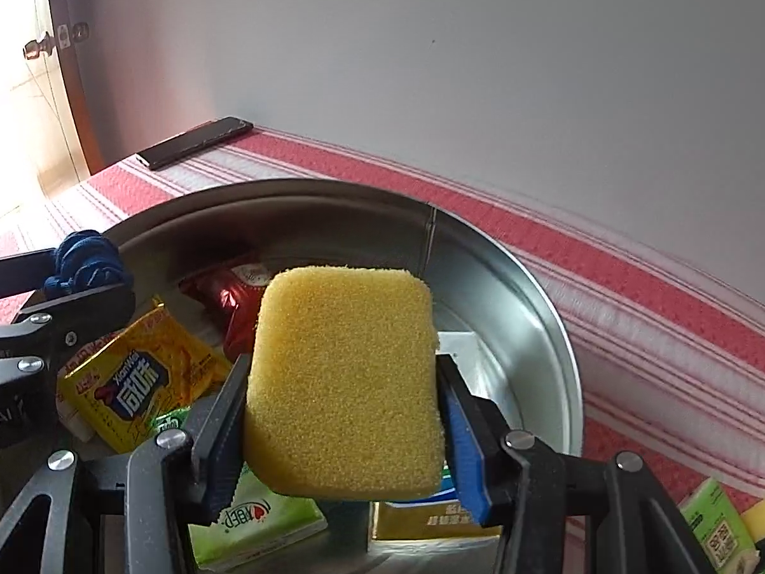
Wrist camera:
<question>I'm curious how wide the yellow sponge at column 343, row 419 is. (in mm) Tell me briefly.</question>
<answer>roughly 50 millimeters</answer>
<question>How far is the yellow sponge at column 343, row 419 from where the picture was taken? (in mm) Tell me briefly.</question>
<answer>About 93 millimeters.</answer>
